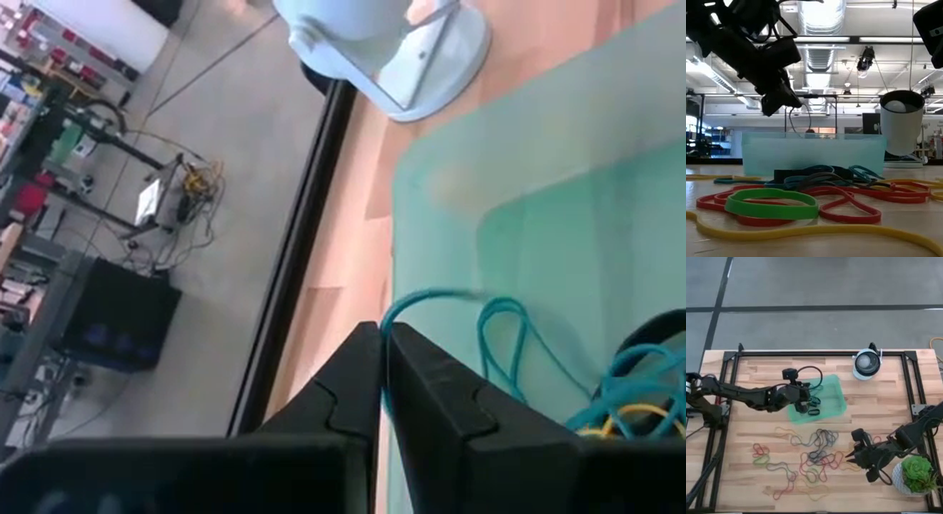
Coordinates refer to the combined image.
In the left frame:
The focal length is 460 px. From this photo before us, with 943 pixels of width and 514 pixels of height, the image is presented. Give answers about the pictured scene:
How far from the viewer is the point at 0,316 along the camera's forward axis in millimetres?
2417

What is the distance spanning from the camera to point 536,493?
1.63 inches

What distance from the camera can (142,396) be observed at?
243.7 centimetres

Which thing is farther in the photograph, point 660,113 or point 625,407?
point 660,113

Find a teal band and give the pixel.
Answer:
(509, 343)

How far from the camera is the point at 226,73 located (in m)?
3.64

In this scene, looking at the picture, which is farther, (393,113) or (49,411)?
(49,411)

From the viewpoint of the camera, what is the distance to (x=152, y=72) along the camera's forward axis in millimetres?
4908

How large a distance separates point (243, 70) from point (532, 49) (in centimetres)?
341.0

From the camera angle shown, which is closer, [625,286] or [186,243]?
[625,286]

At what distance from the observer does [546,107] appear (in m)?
0.21

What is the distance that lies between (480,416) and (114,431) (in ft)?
9.48

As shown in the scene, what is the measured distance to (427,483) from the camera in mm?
73

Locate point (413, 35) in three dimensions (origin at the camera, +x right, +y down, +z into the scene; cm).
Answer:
(5.9, -18.6, 38.9)

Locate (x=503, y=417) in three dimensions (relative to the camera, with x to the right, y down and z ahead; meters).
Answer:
(0.022, 0.022, 0.063)

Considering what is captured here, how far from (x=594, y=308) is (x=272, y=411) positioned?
228 millimetres

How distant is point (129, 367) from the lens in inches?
95.82

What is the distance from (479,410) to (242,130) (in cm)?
305.7
